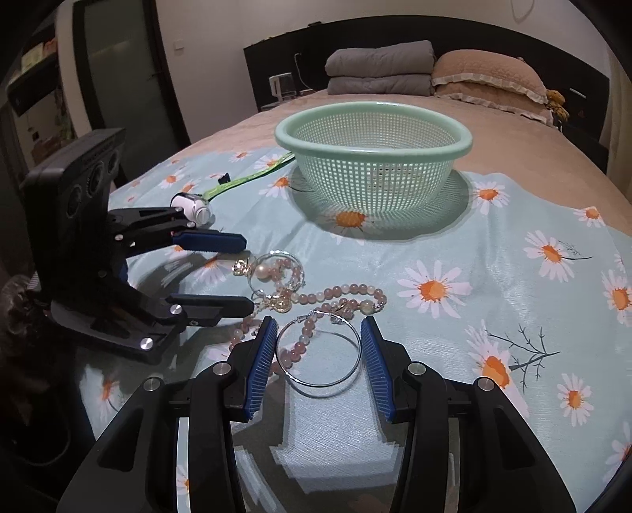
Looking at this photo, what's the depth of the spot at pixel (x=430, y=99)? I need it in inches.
32.9 in.

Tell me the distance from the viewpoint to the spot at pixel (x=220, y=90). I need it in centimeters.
161.3 cm.

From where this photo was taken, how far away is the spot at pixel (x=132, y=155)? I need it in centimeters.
123.6 cm.

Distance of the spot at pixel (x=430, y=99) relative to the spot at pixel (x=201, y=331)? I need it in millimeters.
1212 mm.

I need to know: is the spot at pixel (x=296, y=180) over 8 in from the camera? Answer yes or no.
Yes.

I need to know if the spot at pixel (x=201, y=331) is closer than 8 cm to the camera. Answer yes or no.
No.

